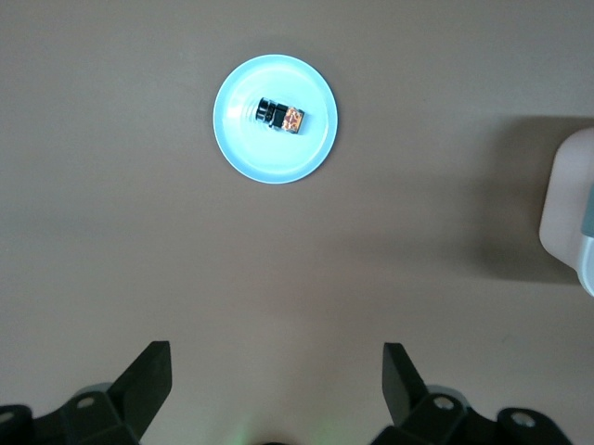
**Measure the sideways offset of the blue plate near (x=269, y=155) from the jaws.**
Left by 3.7 cm

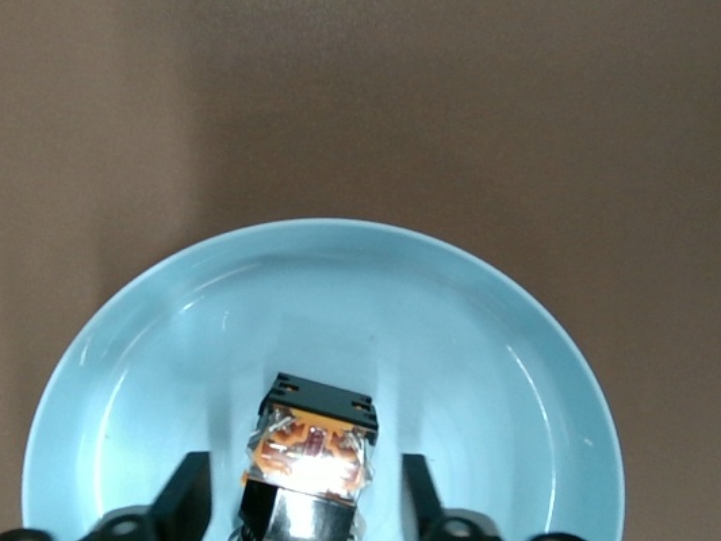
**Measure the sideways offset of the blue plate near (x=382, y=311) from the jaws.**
Right by 2.4 cm

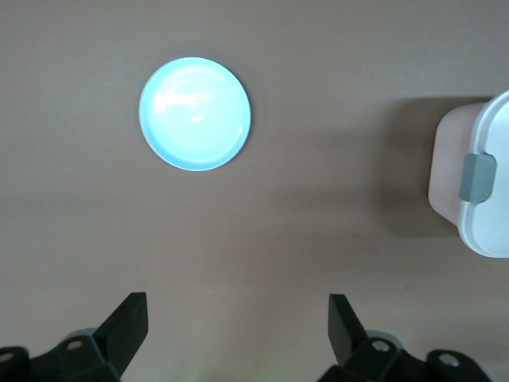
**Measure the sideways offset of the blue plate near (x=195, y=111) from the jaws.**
Left by 9.5 cm

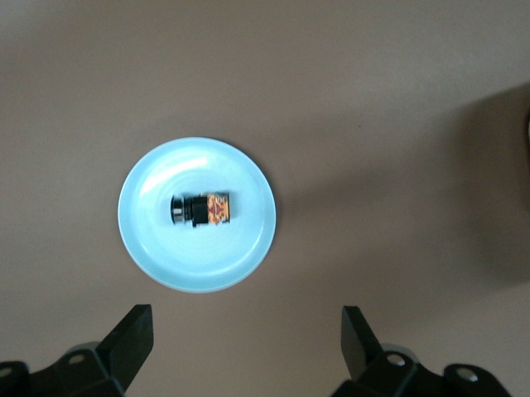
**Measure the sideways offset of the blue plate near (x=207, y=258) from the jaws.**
Left by 6.5 cm

